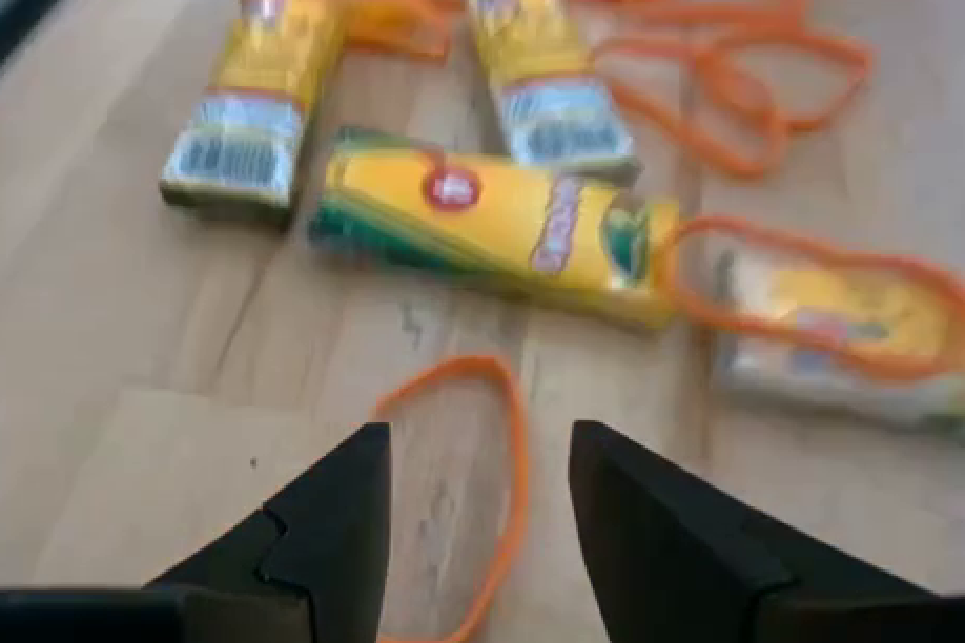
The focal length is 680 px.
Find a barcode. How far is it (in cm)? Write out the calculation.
Position in the image: (230, 160)
Endpoints: (182, 156), (276, 166)
Span in pixels = √((276 - 182)² + (166 - 156)²) = 95 px
Real span ≈ 2.5 cm
Distance from the camera = focal length · real span / span in pixels = 680 · 2.5 / 95 = 17.9 cm
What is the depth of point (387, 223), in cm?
17.4
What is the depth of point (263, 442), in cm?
15.8
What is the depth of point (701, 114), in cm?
22.8
